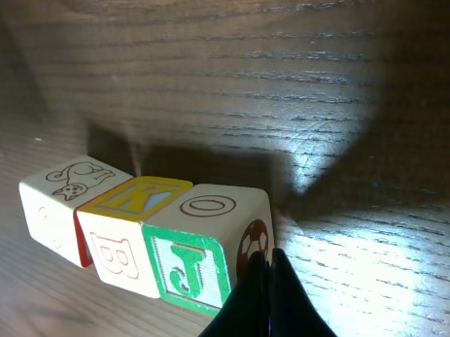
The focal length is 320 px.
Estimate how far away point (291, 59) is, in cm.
8.6
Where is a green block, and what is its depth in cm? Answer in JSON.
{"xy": [186, 254], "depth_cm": 8.8}
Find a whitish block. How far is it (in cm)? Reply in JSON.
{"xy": [205, 233], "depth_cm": 8.4}
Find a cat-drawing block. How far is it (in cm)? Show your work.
Position in the image: (61, 187)
Edge pixels: (45, 245), (87, 157)
Size in the image = √((87 − 45)² + (245 − 157)²) = 98 px
Real size ≈ 3.9 cm
Distance from the camera = focal length × real size ÷ size in the image = 320 × 3.9 ÷ 98 = 12.7 cm
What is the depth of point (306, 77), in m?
0.09
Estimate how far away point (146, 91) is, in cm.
11.3
